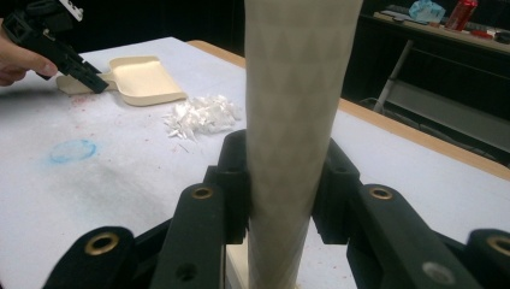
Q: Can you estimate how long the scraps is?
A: 12.4 cm.
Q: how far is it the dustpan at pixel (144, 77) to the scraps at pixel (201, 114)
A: 16.9 cm.
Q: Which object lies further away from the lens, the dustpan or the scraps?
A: The dustpan.
